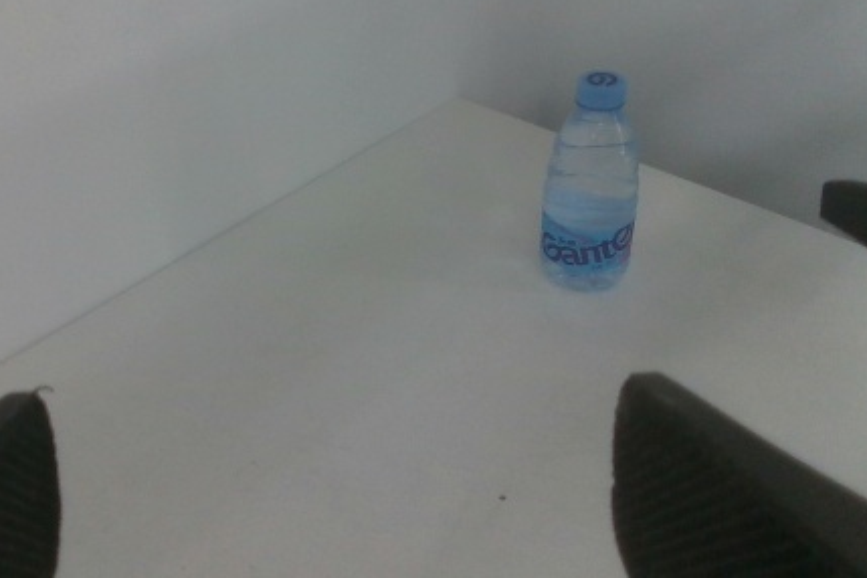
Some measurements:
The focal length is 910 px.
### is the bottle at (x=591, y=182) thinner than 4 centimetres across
nope

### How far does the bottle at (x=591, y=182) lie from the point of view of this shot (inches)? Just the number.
24.3

